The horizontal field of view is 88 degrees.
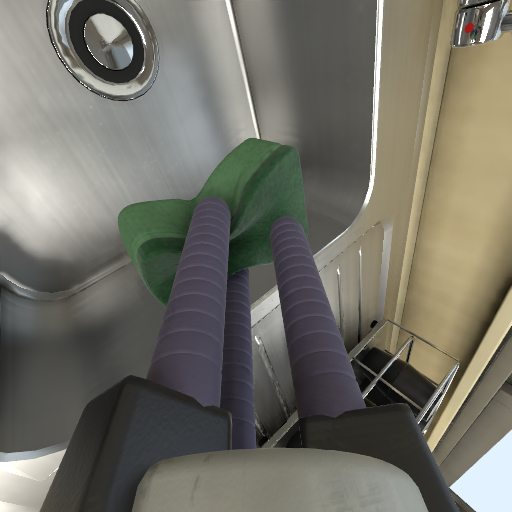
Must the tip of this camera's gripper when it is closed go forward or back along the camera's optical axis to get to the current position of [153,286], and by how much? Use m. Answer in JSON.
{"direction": "back", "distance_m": 0.026}

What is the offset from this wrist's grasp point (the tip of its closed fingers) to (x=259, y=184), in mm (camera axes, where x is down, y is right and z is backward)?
(-21, 8, 18)

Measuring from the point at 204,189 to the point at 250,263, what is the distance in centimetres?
4.4

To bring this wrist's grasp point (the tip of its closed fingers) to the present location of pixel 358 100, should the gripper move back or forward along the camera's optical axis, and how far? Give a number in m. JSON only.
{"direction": "forward", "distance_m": 0.112}

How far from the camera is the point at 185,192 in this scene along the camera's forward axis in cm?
34.5

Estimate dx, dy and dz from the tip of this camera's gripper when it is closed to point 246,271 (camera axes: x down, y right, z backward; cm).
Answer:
(2.0, 0.1, -0.1)

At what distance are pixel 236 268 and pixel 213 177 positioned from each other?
0.05 m

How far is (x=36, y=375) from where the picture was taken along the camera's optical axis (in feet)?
0.71

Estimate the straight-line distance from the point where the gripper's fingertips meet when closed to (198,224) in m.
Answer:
0.04

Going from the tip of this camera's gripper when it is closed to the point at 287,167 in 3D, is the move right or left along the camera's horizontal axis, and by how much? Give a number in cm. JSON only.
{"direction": "right", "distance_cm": 2.2}

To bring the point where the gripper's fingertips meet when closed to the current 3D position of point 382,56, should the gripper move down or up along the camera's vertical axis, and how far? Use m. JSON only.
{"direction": "up", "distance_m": 0.156}

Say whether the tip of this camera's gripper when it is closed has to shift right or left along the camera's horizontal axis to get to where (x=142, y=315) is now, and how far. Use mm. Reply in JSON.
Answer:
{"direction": "left", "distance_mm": 108}

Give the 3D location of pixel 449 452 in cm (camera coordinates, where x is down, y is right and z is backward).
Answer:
(62.4, 61.4, -84.1)

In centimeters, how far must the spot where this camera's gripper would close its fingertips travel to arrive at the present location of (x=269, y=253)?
1.9

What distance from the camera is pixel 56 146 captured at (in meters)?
0.25

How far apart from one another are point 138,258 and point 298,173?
0.09m

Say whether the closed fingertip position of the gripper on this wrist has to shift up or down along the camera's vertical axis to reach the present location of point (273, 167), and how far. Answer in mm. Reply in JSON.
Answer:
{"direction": "up", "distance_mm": 30}

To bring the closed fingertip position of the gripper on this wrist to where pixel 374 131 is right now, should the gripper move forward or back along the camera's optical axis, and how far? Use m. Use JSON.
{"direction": "forward", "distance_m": 0.119}

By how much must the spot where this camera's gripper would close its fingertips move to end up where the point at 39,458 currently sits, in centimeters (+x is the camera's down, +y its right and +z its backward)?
(14.4, -13.5, -3.2)

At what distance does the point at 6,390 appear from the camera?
0.19 meters
